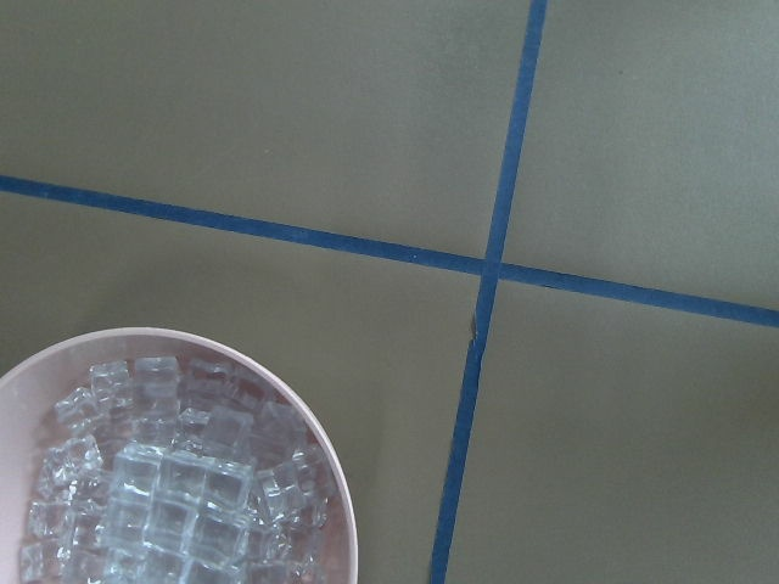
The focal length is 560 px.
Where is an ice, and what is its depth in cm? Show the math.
Pixel: (46, 516)
Endpoints: (28, 520), (65, 520)
Size in pixels = 65 - 28 = 37 px
Real size ≈ 2.1 cm
Distance from the camera = focal length · real size / size in pixels = 560 · 2.1 / 37 = 31.8 cm
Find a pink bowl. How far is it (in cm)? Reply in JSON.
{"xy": [31, 388], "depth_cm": 27.6}
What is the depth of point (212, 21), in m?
0.367
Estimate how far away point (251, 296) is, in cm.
35.4
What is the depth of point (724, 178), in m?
0.343
